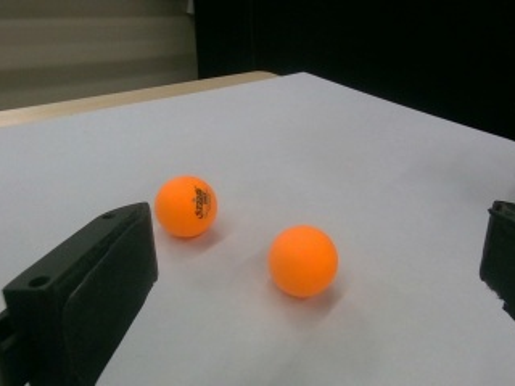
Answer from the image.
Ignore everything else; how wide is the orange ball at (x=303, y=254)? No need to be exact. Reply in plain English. About 37 millimetres.
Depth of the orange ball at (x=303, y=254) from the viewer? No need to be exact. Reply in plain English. It's 184 millimetres away.
